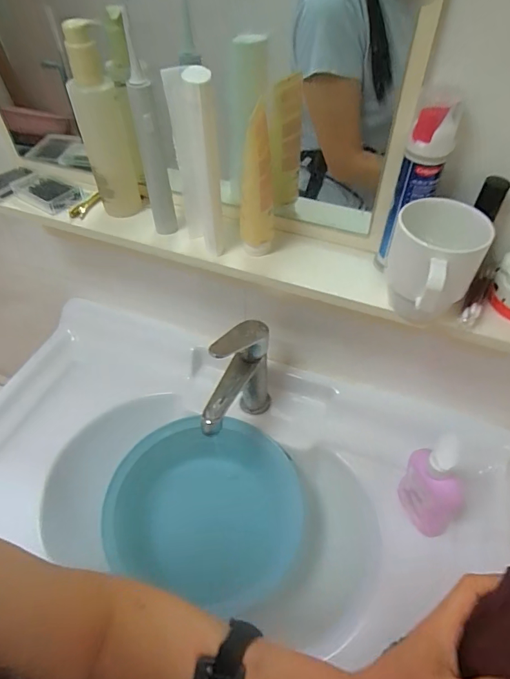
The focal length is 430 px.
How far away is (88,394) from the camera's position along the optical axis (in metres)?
0.786

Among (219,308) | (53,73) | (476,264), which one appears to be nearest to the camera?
(476,264)

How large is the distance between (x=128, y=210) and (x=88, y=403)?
38.4cm

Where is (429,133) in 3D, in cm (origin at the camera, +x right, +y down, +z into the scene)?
(15.1, -17.8, 36.4)

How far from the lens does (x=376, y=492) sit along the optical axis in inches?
24.92

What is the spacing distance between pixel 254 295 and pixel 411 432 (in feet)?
1.038

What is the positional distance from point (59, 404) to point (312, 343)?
457 mm

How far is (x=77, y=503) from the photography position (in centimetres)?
66.5

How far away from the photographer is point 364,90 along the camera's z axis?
0.824 meters

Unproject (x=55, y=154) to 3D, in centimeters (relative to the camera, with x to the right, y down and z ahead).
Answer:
(-29.1, -27.0, 64.4)

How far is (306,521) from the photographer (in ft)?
2.104

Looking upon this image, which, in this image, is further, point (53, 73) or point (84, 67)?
point (53, 73)

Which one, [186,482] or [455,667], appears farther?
[186,482]

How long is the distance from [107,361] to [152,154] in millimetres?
448

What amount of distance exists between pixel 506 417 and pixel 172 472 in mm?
512

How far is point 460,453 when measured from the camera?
62.2cm

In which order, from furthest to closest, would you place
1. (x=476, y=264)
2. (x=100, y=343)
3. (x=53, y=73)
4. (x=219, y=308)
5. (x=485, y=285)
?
(x=53, y=73)
(x=100, y=343)
(x=219, y=308)
(x=485, y=285)
(x=476, y=264)

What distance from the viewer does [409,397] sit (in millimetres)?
654

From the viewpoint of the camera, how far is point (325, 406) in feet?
2.296

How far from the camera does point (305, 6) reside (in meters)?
0.751

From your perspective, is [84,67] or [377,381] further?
[377,381]

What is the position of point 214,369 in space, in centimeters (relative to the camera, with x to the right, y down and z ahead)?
(-7.1, 5.4, 76.6)

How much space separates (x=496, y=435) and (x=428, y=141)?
17.54 inches
